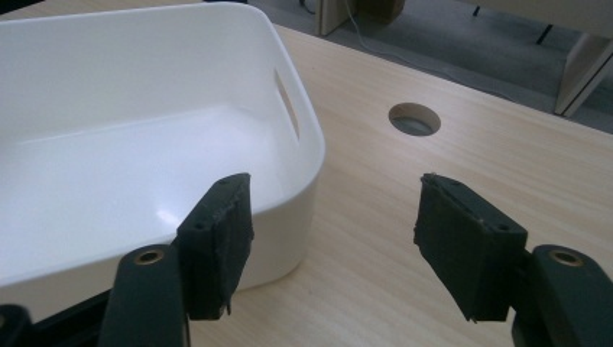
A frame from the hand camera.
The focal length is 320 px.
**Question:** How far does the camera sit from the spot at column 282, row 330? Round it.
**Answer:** 18 centimeters

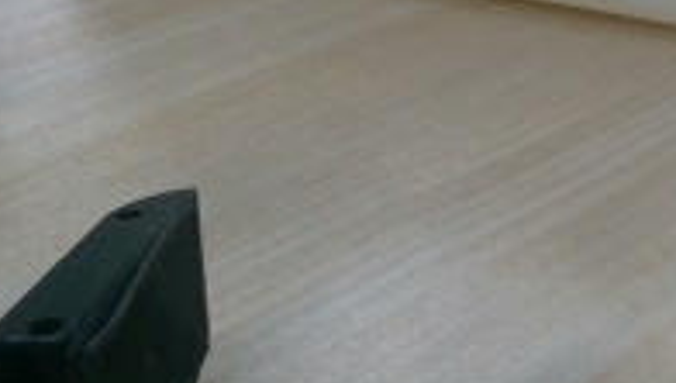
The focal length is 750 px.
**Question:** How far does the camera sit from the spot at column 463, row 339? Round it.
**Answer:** 12 centimeters

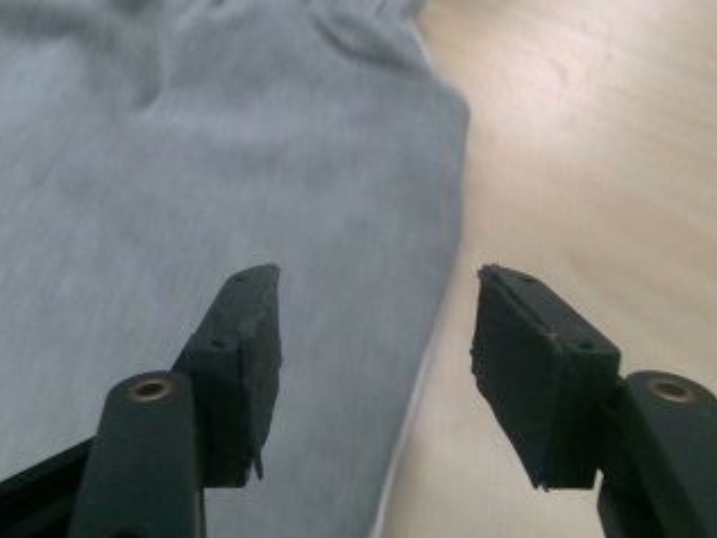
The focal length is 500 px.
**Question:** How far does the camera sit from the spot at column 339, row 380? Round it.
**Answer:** 17 centimeters

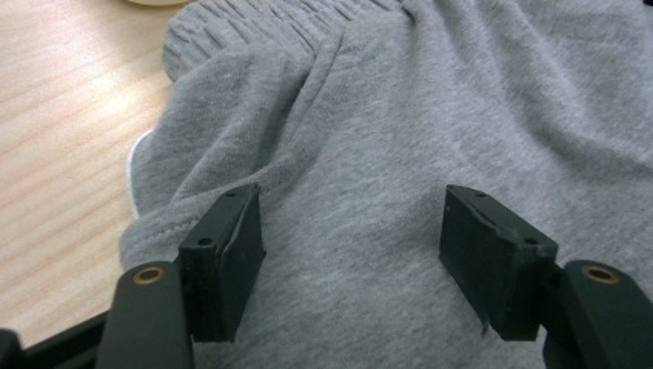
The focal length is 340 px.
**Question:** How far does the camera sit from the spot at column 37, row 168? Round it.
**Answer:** 12 centimeters

